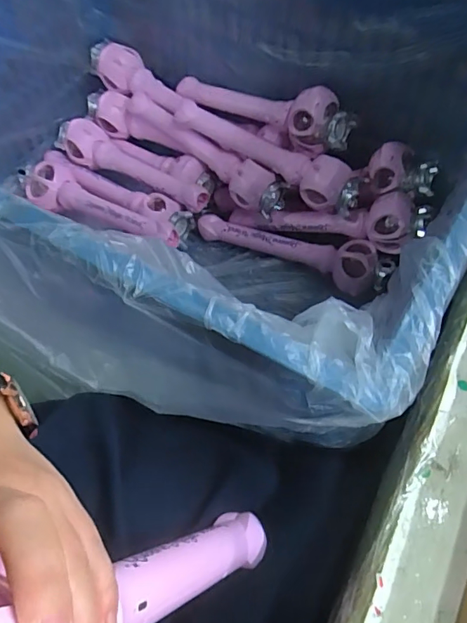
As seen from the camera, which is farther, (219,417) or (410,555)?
(219,417)

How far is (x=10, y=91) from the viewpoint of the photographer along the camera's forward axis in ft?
2.808

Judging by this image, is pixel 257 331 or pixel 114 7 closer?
pixel 257 331

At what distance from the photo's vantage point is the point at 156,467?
43.2 centimetres

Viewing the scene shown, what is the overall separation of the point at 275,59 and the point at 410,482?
2.420ft

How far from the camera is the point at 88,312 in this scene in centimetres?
48.2

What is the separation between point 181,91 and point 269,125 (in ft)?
0.649

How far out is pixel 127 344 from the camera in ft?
1.639

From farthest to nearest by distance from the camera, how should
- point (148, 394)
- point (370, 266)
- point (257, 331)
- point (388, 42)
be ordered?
point (370, 266) > point (388, 42) > point (148, 394) > point (257, 331)

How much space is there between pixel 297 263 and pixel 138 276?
53.1 cm

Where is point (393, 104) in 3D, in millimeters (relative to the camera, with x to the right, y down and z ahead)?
(257, -330, 801)

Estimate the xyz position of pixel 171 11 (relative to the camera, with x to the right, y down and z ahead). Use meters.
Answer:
(-0.107, -0.512, 0.869)

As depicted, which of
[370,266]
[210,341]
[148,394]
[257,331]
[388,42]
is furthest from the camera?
[370,266]

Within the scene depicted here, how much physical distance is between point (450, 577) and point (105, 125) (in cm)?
95.3

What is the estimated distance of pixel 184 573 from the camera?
28.6cm

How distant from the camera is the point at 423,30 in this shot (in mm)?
717

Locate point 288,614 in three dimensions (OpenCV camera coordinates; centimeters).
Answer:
(4.5, 24.9, 38.0)

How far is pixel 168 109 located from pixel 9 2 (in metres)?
0.289

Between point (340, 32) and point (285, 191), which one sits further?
point (285, 191)

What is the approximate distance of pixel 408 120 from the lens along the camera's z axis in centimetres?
80.0

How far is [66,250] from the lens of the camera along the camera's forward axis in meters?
0.414

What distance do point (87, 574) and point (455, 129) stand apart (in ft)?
2.608

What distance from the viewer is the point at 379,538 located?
31.9 cm
